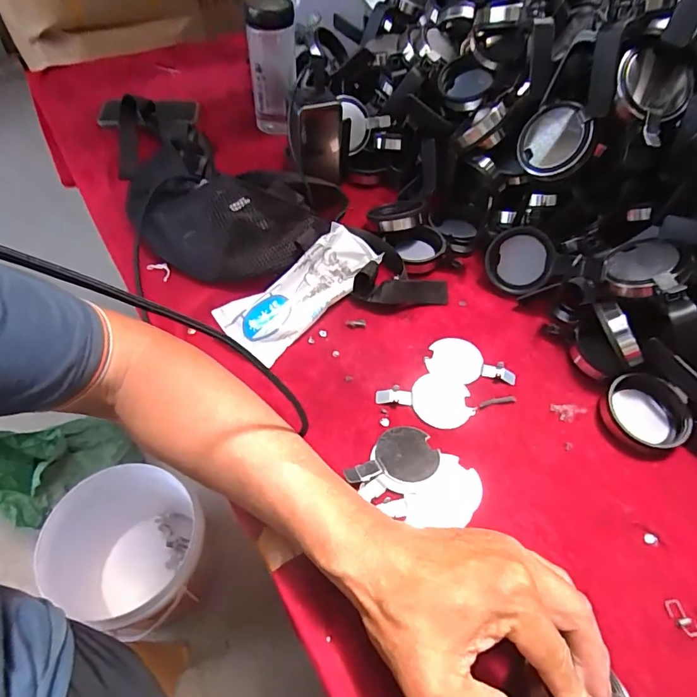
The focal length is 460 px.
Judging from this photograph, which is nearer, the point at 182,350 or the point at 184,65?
the point at 182,350

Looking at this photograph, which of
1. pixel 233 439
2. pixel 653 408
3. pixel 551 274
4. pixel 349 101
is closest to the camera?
pixel 233 439

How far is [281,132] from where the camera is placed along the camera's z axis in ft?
2.451

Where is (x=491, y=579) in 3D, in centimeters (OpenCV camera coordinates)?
(7.7, 12.4, 24.9)

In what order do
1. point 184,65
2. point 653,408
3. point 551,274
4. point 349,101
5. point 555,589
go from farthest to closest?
point 184,65 > point 349,101 > point 551,274 > point 653,408 > point 555,589

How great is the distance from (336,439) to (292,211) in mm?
264

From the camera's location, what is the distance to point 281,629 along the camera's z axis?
36.81 inches

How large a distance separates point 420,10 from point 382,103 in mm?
188

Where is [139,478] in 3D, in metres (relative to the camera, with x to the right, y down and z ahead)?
(-0.404, 0.252, 0.897)

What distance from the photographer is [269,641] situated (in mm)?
929

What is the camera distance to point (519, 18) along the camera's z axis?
48.3 centimetres

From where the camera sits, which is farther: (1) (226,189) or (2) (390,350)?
(1) (226,189)

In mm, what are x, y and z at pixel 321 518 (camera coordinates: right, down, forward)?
(-17, 107, 292)

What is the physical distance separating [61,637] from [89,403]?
0.221 metres

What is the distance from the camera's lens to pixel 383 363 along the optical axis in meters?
0.467

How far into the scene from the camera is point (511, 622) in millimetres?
242

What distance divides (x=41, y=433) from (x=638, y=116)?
1.234 metres

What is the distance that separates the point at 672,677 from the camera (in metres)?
0.310

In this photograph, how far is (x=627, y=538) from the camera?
366mm

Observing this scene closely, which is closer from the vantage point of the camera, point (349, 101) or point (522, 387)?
point (522, 387)

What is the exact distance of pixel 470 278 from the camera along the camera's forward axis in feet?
1.809

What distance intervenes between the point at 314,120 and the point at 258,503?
0.498 meters

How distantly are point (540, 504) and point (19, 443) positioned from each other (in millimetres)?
1127
